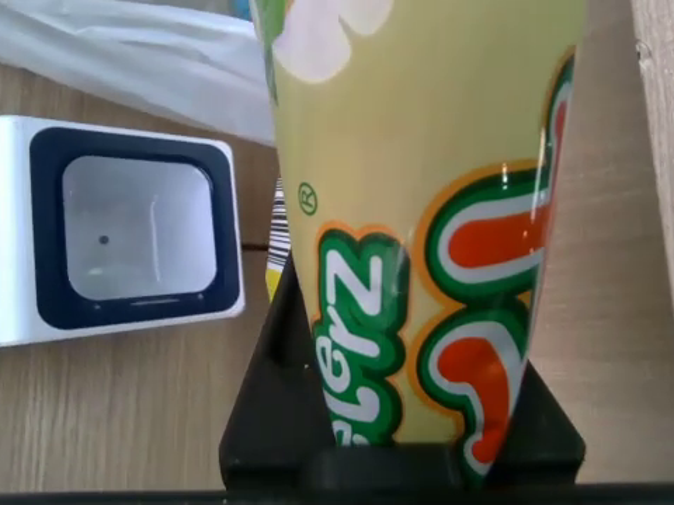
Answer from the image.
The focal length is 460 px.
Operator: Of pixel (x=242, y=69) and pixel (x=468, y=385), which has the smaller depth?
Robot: Pixel (x=468, y=385) is the nearer one.
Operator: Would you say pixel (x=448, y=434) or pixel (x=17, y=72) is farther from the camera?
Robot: Pixel (x=17, y=72) is the farther one.
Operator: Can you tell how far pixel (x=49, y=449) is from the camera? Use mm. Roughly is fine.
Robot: Close to 228 millimetres.
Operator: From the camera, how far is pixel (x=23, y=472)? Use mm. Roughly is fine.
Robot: 219 millimetres or so.
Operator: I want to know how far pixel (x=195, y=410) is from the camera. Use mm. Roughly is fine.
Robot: 288 millimetres from the camera.
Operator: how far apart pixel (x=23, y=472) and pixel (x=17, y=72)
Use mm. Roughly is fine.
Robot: My estimate is 203 millimetres.
